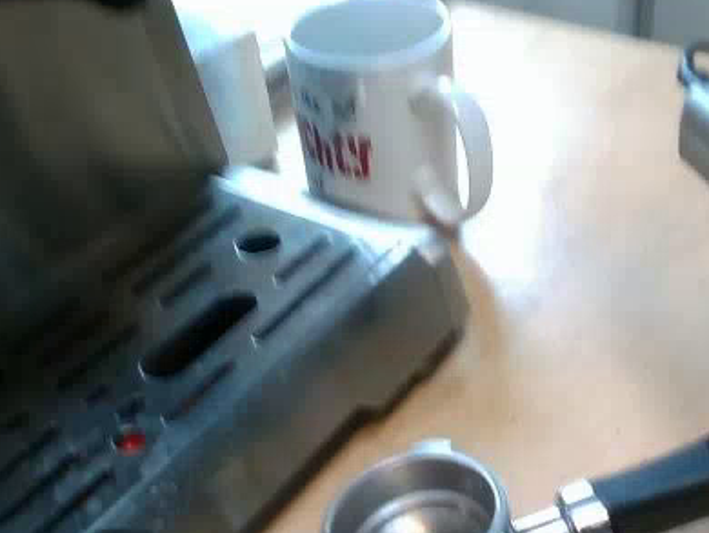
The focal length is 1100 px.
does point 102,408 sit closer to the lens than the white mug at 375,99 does Yes
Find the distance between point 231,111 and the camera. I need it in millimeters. 593 millimeters
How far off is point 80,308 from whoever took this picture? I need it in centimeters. 44.4 centimeters
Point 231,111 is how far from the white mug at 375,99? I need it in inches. 4.2 inches
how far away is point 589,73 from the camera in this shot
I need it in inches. 26.7 inches
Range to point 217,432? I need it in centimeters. 38.1 centimeters
